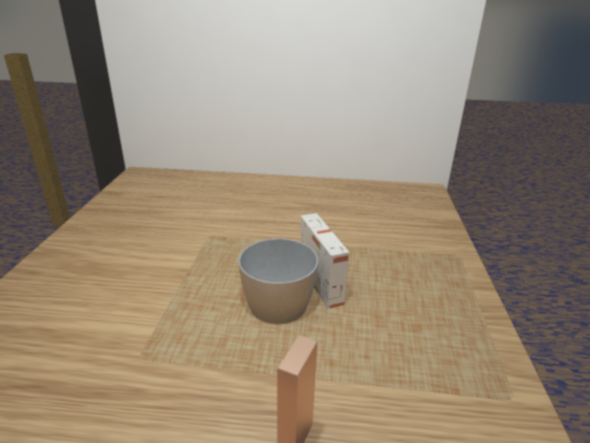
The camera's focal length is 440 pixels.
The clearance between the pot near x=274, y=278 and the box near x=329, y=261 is 0.011 meters.
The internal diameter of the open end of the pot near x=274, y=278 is 0.118 meters.
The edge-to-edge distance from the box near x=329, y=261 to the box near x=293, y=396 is 0.207 meters.
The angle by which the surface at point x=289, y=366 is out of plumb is 88 degrees.
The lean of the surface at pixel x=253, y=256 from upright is 5 degrees.
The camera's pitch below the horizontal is 29 degrees.
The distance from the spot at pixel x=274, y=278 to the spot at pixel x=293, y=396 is 0.327 meters.
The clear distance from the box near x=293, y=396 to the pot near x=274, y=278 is 0.151 meters.
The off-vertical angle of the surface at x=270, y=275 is 13 degrees.
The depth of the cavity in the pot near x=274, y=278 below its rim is 0.085 meters.
